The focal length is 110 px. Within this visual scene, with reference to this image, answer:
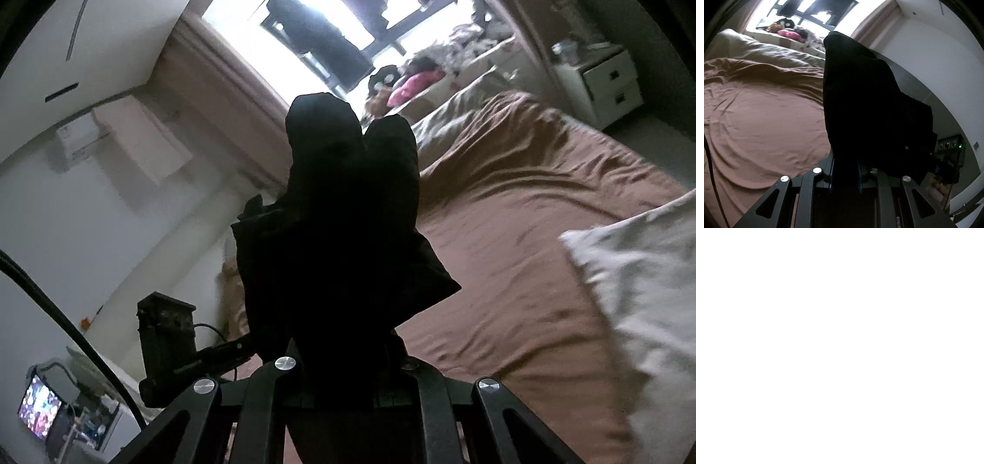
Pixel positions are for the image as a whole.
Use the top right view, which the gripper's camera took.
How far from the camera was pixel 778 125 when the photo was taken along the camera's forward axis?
0.372 meters

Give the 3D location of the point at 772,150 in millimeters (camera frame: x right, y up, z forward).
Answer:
(-244, -100, 290)

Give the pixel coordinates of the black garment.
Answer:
(861, 104)

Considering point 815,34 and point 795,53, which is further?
point 815,34

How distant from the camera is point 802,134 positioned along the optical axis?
0.422 metres

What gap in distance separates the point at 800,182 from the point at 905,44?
1.887 m

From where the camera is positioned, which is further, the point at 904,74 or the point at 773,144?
the point at 904,74

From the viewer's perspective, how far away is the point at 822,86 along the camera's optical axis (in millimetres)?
728

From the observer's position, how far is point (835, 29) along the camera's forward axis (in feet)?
5.286

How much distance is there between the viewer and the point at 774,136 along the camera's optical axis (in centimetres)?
33.4

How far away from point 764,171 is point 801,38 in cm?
159.3

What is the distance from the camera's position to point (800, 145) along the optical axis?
1.249 feet

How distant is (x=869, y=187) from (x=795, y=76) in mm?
730

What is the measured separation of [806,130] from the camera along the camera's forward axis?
1.484 ft

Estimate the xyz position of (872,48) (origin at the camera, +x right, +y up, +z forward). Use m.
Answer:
(0.483, 1.256, 1.509)

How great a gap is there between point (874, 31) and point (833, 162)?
1916 mm

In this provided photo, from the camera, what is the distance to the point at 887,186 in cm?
6.0

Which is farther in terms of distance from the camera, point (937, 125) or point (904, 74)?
point (904, 74)
